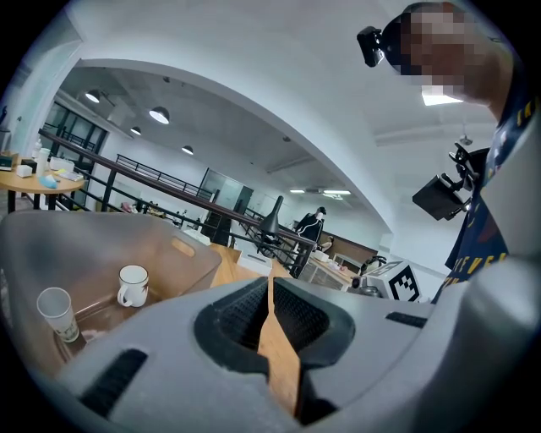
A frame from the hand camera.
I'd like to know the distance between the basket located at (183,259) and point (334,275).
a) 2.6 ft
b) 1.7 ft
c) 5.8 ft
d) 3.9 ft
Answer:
c)
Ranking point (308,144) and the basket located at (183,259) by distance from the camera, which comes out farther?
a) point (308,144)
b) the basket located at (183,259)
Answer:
a)
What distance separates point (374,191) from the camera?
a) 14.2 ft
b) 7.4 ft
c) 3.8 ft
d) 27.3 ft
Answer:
b)
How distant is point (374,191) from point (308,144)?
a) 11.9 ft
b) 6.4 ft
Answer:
b)
